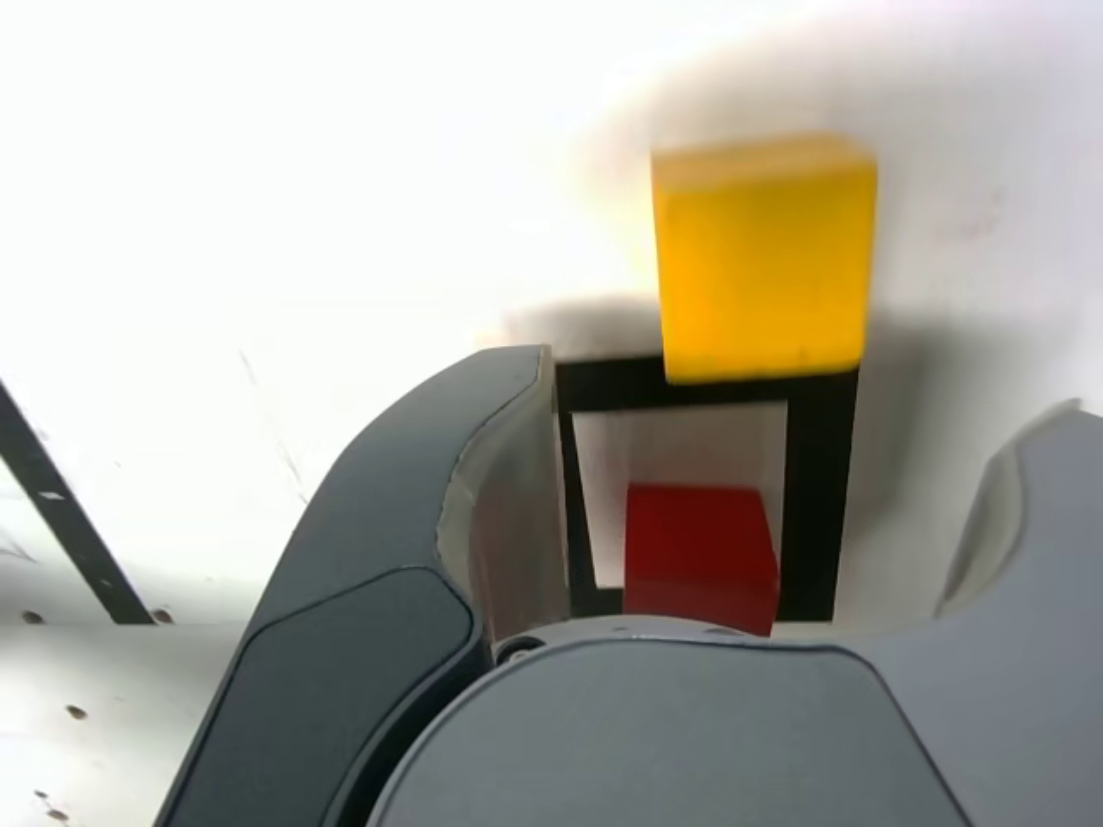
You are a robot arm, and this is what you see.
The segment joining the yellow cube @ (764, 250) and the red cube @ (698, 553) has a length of 87 millimeters.
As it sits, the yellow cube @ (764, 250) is 40 millimeters tall.
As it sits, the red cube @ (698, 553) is 42 millimeters tall.
